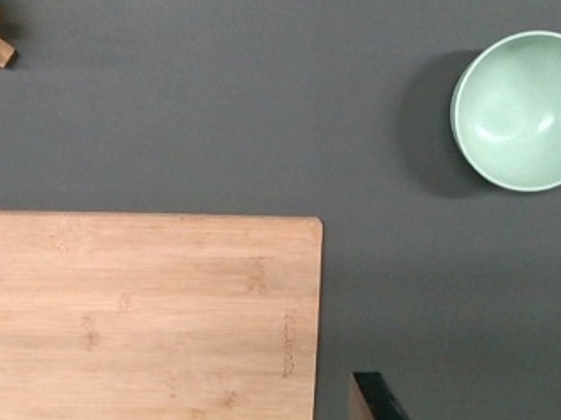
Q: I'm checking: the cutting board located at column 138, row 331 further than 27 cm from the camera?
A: yes
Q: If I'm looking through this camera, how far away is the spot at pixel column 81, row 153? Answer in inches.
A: 22.8 in
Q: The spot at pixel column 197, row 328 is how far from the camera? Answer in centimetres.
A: 61.4 cm
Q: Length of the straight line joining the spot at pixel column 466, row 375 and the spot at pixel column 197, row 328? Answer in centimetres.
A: 26.7 cm
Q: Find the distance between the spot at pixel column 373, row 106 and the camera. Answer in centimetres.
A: 60.6 cm
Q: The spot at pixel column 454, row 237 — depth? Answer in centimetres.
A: 63.9 cm
